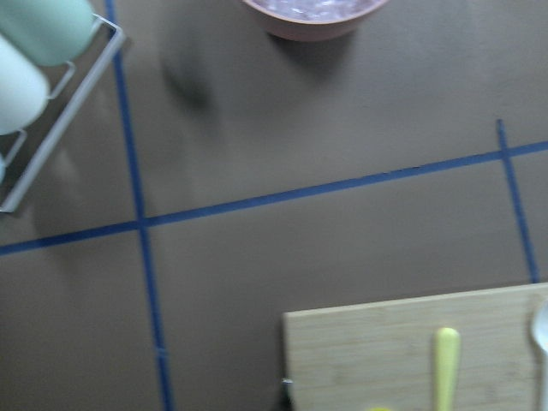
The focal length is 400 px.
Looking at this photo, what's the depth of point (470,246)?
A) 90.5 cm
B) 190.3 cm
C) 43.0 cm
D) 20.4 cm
C) 43.0 cm
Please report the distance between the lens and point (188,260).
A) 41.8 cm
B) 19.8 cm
A) 41.8 cm
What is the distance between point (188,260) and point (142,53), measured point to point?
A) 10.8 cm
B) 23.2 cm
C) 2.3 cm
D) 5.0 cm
B) 23.2 cm
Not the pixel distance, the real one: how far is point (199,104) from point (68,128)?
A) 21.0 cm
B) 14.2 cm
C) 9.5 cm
B) 14.2 cm
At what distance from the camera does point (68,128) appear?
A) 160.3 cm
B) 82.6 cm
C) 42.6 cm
C) 42.6 cm
